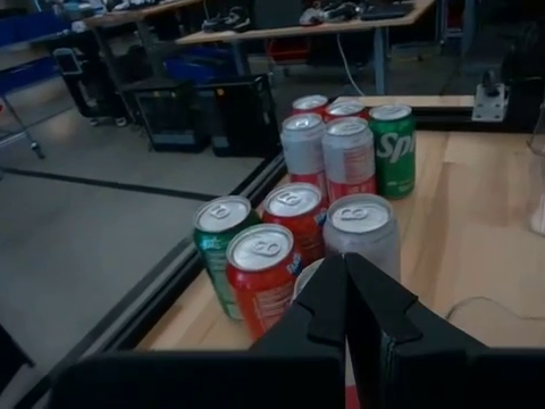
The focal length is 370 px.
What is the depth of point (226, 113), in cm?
266.9
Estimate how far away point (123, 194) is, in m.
2.556
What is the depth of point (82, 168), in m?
3.056
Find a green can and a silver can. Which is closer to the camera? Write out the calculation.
Green can: pixel (391, 118), depth: about 46.3 cm
Silver can: pixel (361, 226), depth: about 29.6 cm
Comparison: 29.6 < 46.3
Closer to the camera: silver can
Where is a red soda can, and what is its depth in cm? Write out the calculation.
Pixel: (349, 151)
Edges: (325, 162), (374, 156)
Size in the image = sqrt((374 - 325)^2 + (162 - 156)^2) = 49 px
Actual size: about 6.2 cm
Depth = focal length * actual size / size in the image = 370 * 6.2 / 49 = 46.8 cm
